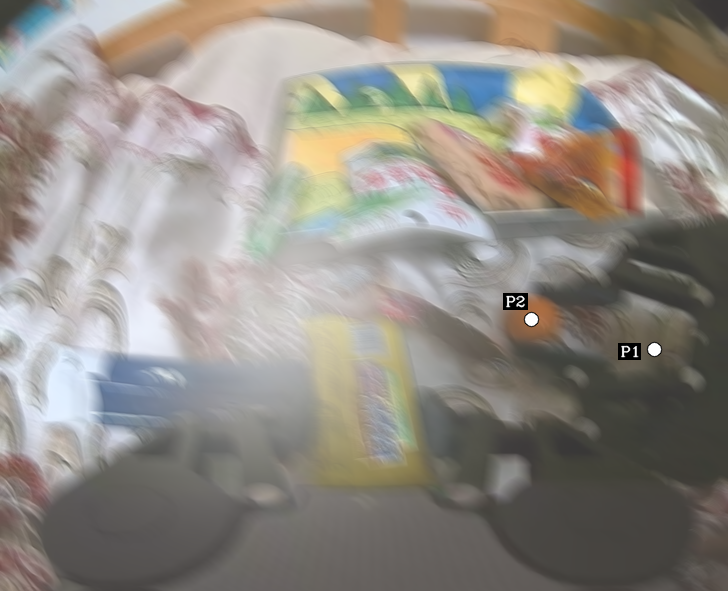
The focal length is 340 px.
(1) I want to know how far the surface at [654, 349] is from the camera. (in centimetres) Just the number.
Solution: 15.0
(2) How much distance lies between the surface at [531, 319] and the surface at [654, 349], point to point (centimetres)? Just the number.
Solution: 8.9
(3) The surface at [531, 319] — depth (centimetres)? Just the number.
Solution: 17.5
